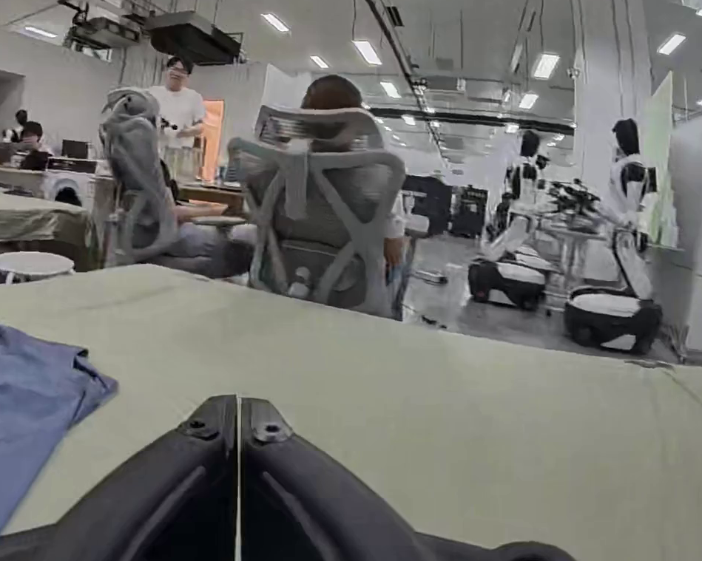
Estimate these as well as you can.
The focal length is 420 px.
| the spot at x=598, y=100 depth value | 477 centimeters |
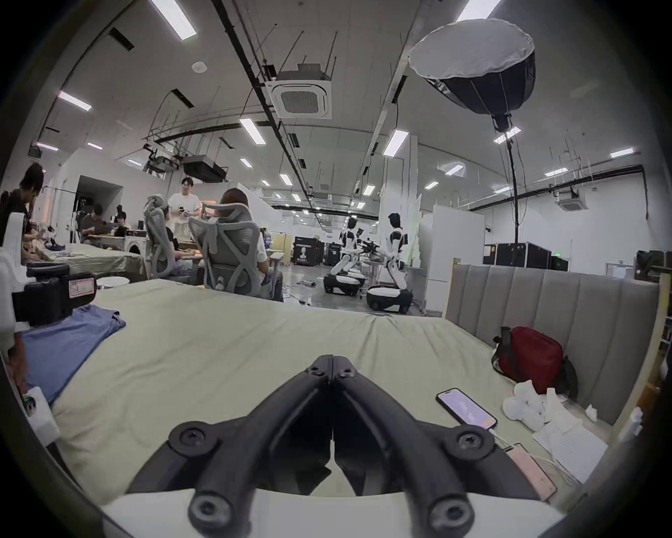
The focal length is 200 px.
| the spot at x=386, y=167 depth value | 568 centimeters |
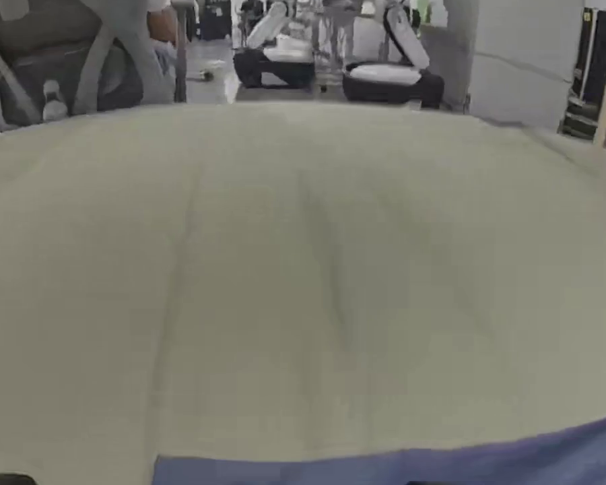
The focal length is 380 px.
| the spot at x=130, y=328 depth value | 21 centimeters |
